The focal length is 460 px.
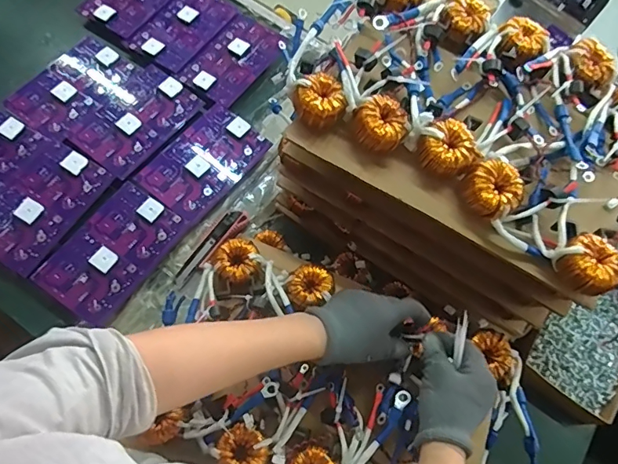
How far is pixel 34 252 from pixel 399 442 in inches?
22.38

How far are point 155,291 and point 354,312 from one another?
13.36 inches

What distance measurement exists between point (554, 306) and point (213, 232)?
0.48 meters

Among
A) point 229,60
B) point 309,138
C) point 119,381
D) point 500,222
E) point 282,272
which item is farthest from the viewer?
point 229,60

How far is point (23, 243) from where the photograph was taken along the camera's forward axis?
67.2cm

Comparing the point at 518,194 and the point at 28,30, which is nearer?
the point at 518,194

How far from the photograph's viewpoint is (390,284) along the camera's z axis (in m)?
0.69

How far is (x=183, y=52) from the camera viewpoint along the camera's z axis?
84.2cm

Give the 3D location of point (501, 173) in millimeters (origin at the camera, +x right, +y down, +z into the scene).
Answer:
(209, -63, 501)

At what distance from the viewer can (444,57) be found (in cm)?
58.4

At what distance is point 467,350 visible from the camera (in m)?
0.47

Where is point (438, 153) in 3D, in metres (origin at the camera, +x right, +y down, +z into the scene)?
(0.141, -0.085, 0.501)

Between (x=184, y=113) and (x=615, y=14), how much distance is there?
1005mm

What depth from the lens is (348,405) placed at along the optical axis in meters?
0.53

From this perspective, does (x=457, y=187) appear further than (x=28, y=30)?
No

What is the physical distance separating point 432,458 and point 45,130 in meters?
0.74

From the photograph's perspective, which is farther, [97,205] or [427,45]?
[97,205]

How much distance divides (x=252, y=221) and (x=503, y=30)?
17.46 inches

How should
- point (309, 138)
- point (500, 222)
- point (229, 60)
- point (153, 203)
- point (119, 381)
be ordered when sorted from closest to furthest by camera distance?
1. point (119, 381)
2. point (500, 222)
3. point (309, 138)
4. point (153, 203)
5. point (229, 60)

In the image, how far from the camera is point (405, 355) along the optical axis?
1.788 ft

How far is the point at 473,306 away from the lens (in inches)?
24.76

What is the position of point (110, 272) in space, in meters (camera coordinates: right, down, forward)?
(-0.288, 0.060, 0.664)

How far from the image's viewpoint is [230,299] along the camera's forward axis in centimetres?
59.7
